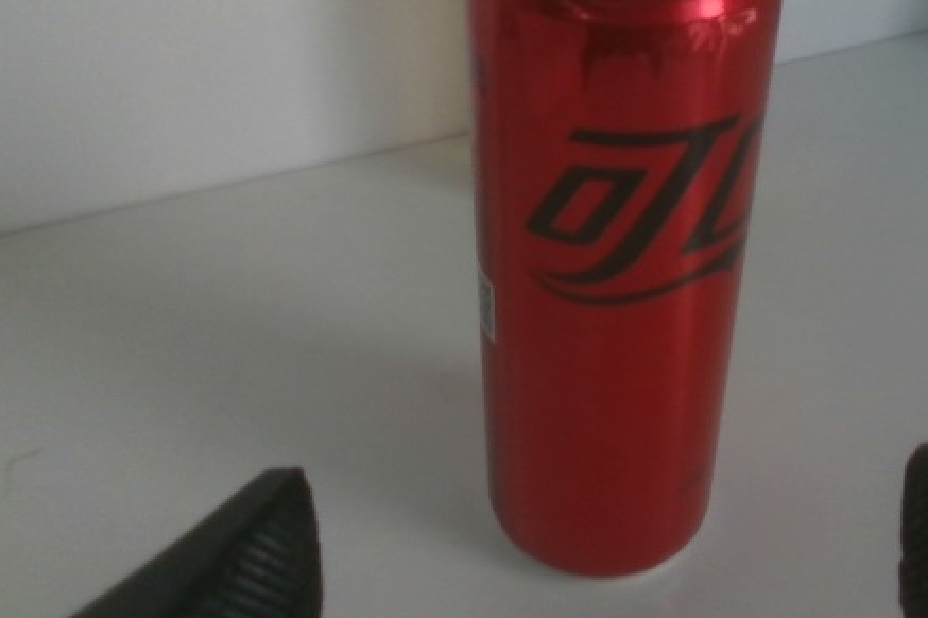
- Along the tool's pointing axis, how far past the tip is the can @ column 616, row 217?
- 6.7 cm.
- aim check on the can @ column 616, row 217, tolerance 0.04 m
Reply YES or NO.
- YES.
